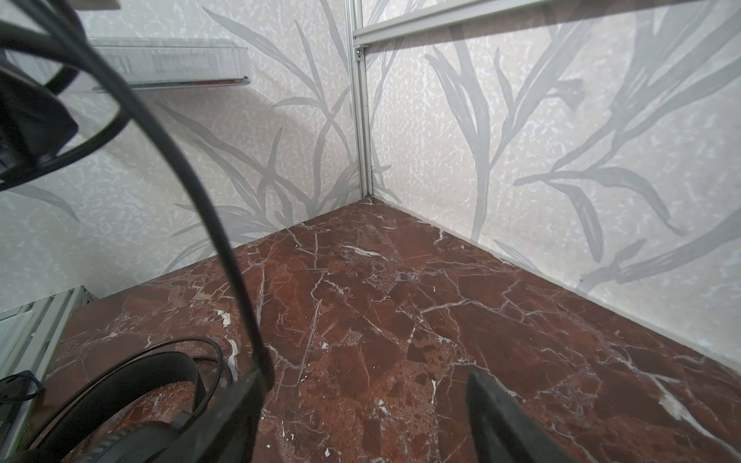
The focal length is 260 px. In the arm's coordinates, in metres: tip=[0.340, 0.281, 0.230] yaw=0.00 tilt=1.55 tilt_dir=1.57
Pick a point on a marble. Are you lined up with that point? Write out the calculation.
Marble: at (392, 309)
Spot straight below the gripper: below the picture
Error right in the picture ≈ 0.040 m
Error up in the picture ≈ 0.258 m
Picture right, in the arm's axes = (cos(yaw), sin(yaw)) = (cos(0.00), sin(0.00)) = (1.000, 0.000)
Picture up, in the arm's axes = (-sin(yaw), cos(yaw)) = (0.000, 1.000)
Move = error right · picture right + error up · picture up = 0.040 · (1.000, 0.000) + 0.258 · (0.000, 1.000) = (0.040, 0.258) m
Target = tip + move = (0.340, 0.281) + (0.040, 0.258) = (0.380, 0.539) m
Length of the move = √(0.040² + 0.258²) = 0.261 m
Lined up (within 0.02 m)? 0.261 ≥ 0.02, so no
